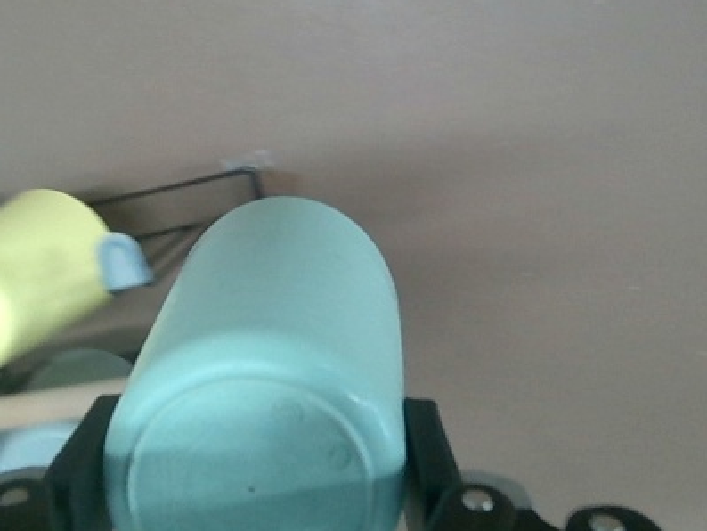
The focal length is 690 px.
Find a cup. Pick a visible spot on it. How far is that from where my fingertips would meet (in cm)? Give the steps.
Where the fingertips would meet: at (270, 432), depth ≈ 16.4 cm
Cup: at (253, 455), depth ≈ 12.3 cm
Ahead = object depth - fingertip depth = 12.3 - 16.4 = -4.1 cm
Right of the fingertips ≈ 0.0 cm
Down from the fingertips ≈ -1.1 cm
Total distance = √(ahead² + right² + down²) = √((-4.1)² + 0.0² + (-1.1)²) = 4.2 cm
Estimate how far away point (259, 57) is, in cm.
44.0
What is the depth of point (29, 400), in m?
0.327
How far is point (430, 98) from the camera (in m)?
0.436
